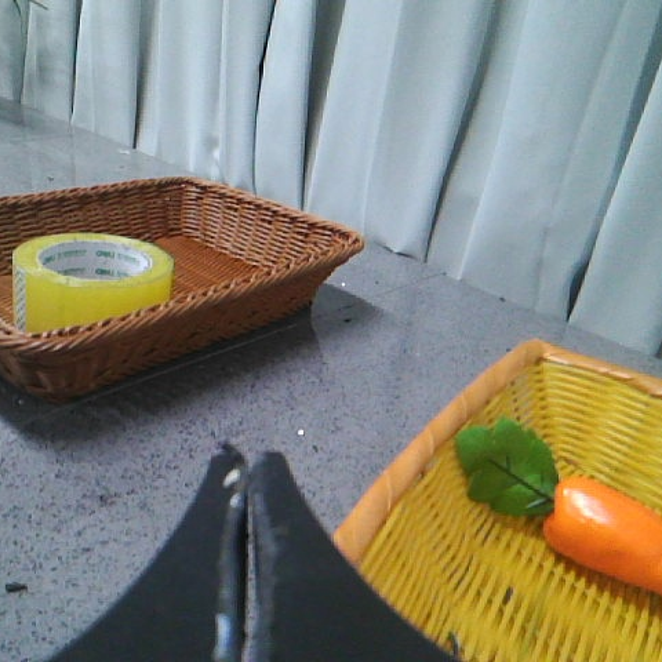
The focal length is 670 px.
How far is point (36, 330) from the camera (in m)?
0.447
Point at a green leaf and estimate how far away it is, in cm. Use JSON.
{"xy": [506, 462], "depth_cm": 34.7}
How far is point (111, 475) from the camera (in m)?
0.365
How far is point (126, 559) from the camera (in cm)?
31.5
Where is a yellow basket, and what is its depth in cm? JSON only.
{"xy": [472, 575], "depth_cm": 31.7}
